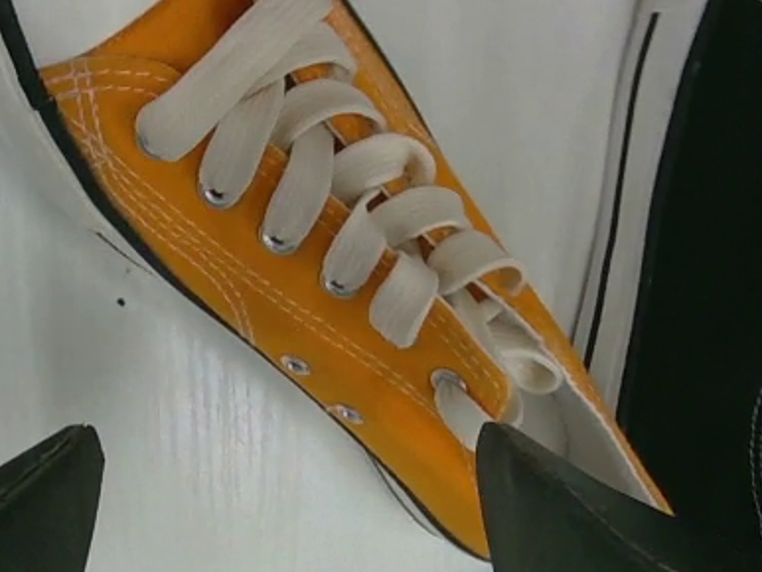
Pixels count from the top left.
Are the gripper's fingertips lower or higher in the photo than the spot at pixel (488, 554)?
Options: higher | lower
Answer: higher
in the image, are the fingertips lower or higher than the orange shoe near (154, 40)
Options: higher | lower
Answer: lower
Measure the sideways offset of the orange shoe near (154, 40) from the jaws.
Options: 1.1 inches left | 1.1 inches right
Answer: 1.1 inches left
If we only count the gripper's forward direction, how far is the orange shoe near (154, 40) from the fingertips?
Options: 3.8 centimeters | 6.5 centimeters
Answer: 6.5 centimeters
